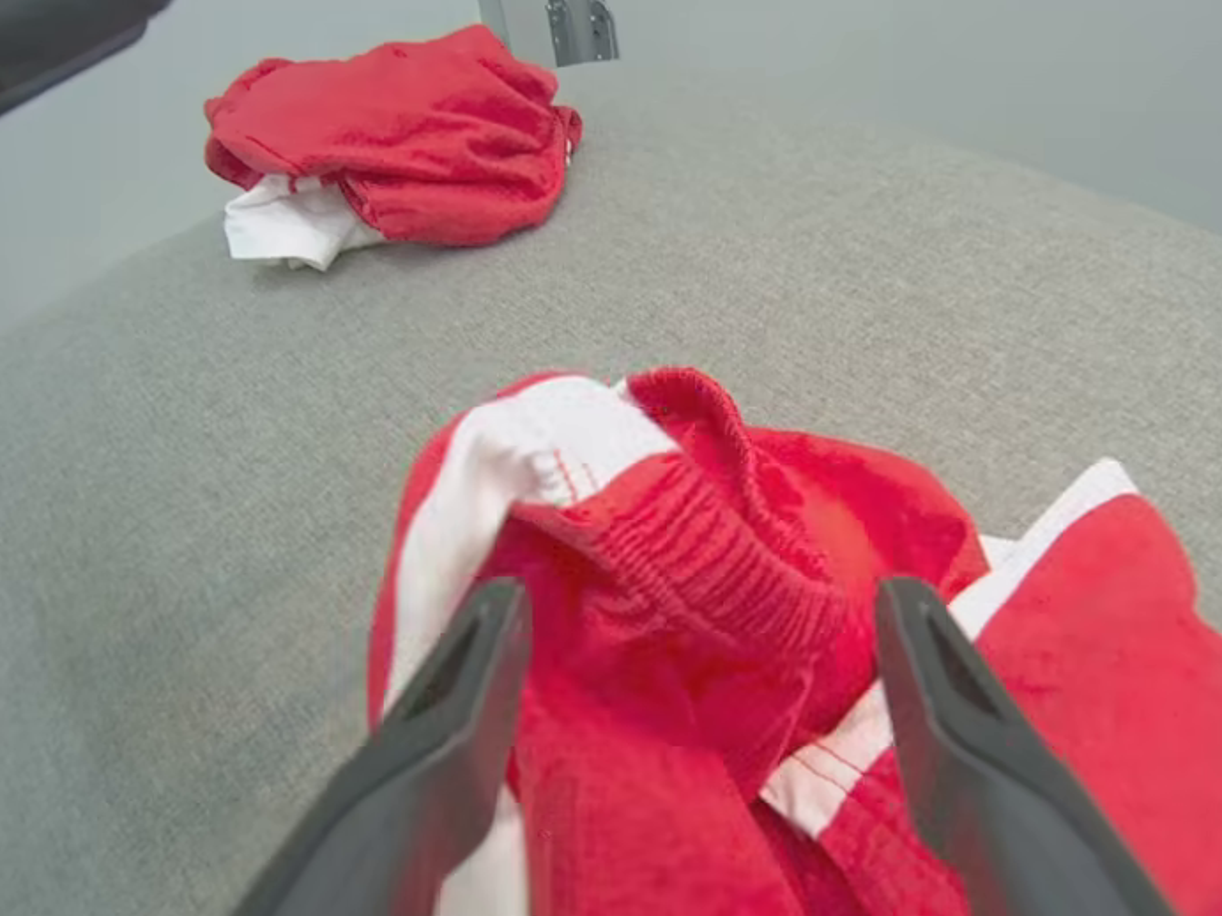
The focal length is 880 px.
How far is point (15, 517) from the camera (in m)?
0.333
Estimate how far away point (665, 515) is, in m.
0.129
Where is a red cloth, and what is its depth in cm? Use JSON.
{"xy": [420, 124], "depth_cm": 37.5}
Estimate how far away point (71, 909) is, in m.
0.237
